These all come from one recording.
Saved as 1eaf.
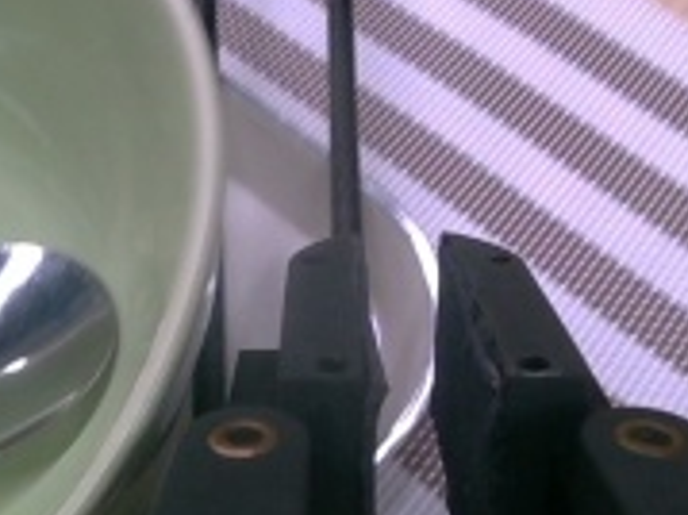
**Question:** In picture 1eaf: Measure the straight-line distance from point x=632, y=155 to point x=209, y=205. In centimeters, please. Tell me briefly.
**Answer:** roughly 11.3 cm

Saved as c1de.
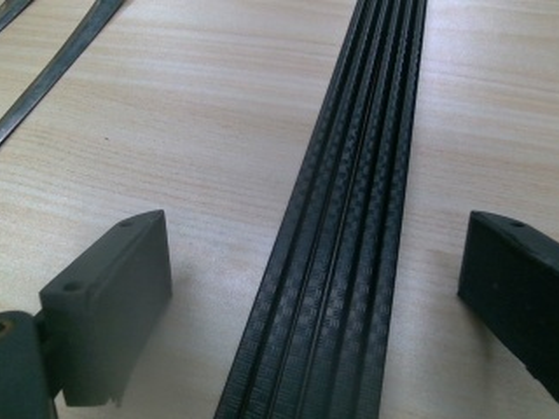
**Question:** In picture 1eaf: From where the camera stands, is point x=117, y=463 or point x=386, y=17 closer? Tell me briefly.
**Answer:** Point x=117, y=463 is the nearer one.

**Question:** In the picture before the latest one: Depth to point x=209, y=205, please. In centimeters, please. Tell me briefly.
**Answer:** Roughly 8.3 cm from the viewpoint.

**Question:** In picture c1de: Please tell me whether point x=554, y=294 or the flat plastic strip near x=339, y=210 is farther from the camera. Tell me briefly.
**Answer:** Looks like the flat plastic strip near x=339, y=210.

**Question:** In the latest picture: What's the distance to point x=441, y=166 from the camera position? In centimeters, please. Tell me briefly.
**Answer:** Estimated at 12.3 cm.

